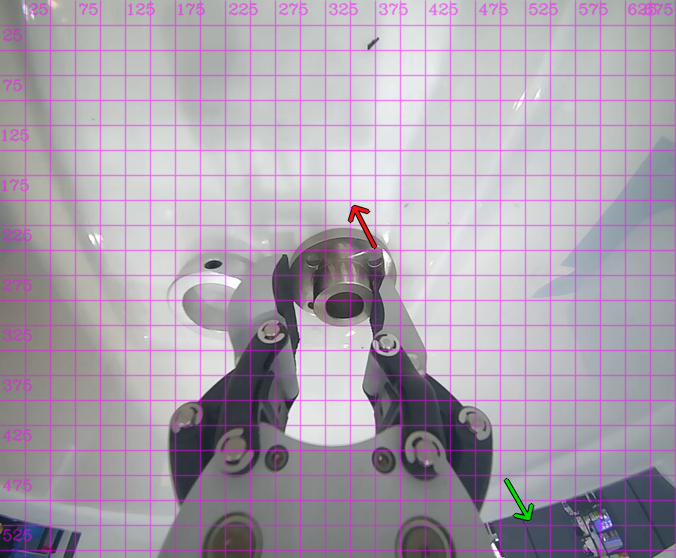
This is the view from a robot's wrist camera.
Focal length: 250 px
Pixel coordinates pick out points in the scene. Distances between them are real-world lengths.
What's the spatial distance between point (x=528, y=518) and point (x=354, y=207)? ~5.63 metres
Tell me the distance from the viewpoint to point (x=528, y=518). 3.34 metres.
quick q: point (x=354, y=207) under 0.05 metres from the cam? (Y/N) N.
